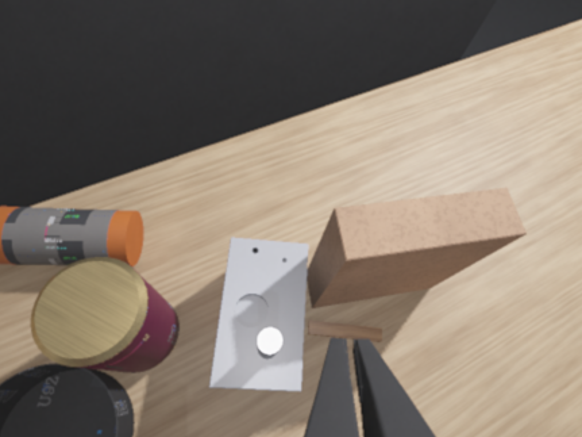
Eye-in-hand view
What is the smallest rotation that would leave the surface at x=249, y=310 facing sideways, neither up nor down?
Roughly 90°
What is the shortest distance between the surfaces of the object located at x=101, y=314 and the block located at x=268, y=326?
Roughly 4.1 centimeters
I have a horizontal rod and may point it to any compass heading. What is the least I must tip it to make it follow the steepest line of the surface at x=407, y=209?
Roughly 0°
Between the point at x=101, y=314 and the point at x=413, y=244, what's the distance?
Roughly 19.5 centimeters
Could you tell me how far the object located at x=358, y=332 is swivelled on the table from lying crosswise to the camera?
Roughly 6°
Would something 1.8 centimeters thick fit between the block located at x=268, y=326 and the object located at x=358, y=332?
No
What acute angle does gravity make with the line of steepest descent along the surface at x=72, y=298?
Roughly 90°
